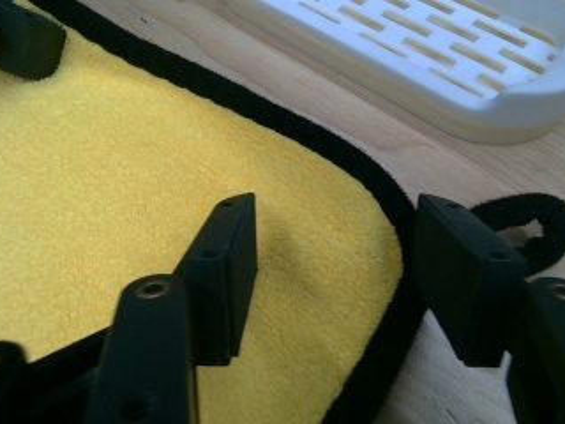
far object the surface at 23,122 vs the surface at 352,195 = surface at 23,122
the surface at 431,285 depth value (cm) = 8
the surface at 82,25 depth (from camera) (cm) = 15
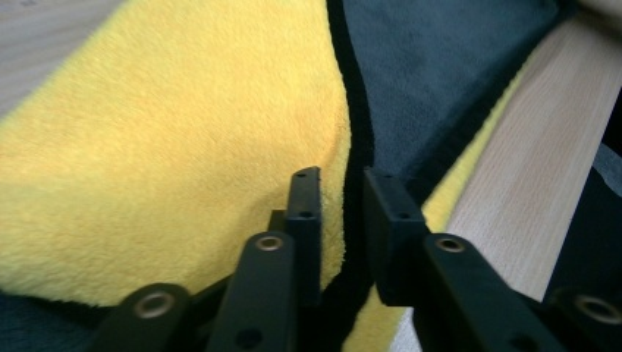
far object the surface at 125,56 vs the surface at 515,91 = surface at 515,91
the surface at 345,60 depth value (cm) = 16
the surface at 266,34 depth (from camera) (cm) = 16
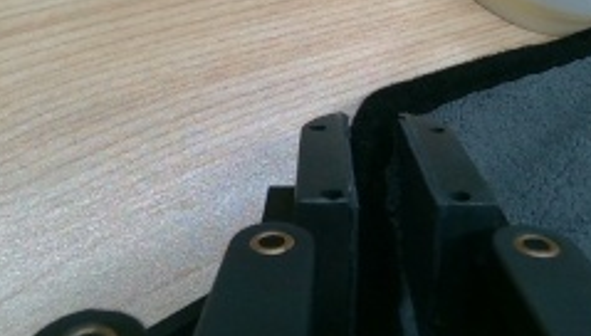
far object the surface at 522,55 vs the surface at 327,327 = surface at 522,55
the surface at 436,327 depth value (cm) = 8
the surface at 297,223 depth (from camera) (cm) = 8
